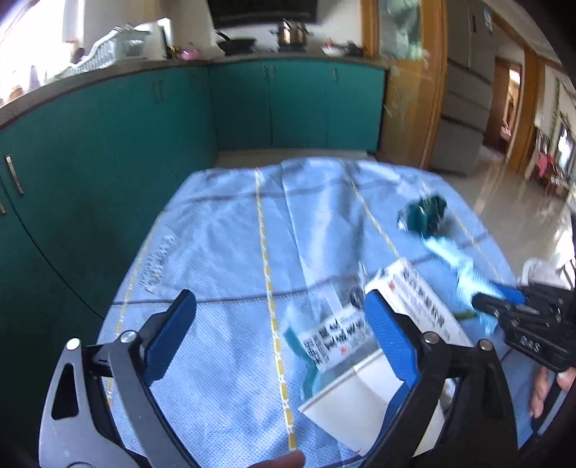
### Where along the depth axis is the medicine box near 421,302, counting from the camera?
~13.9 cm.

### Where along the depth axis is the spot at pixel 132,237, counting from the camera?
~65.3 cm.

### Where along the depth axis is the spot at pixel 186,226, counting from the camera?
~28.3 cm.

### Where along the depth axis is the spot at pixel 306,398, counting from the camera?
~12.3 cm.

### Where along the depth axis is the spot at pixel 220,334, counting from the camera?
~17.5 cm.

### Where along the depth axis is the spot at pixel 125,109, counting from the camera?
~52.4 cm.

